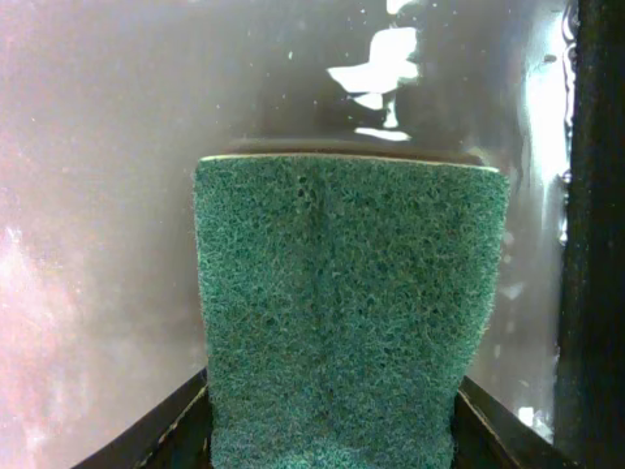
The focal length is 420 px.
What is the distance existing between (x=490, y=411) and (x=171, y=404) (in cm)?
5.4

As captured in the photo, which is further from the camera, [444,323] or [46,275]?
[46,275]

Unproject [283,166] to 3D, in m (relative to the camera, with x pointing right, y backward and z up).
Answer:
(-0.005, -0.073, 0.012)

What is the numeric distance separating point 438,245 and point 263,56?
0.06 metres

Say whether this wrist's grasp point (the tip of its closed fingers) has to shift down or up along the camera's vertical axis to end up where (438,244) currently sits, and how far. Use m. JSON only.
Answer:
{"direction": "up", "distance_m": 0.033}

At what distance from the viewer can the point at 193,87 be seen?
98 millimetres

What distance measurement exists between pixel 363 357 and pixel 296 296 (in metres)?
0.02

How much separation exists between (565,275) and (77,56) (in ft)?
0.41

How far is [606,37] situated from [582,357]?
0.07m

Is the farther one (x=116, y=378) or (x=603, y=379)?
(x=116, y=378)

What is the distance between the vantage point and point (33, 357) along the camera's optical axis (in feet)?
0.38

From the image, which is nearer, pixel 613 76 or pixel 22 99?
pixel 613 76

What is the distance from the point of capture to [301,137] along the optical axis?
99 millimetres

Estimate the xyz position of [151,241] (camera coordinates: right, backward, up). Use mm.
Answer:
(-40, -107, -2)

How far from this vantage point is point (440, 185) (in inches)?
2.73

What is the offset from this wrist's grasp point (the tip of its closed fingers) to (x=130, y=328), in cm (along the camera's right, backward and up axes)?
(-5.1, -1.7, 1.0)

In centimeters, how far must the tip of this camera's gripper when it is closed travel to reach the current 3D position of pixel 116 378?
6.0

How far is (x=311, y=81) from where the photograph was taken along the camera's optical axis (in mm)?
97

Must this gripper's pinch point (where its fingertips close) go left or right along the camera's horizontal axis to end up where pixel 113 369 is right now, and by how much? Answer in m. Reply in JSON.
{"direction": "left", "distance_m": 0.057}

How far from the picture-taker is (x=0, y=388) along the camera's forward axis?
0.12 m

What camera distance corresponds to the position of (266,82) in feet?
0.32

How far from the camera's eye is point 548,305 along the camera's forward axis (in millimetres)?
103

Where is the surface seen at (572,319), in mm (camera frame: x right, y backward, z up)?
(63, -98, -20)

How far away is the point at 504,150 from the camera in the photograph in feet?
0.32

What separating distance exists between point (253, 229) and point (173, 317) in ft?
0.16
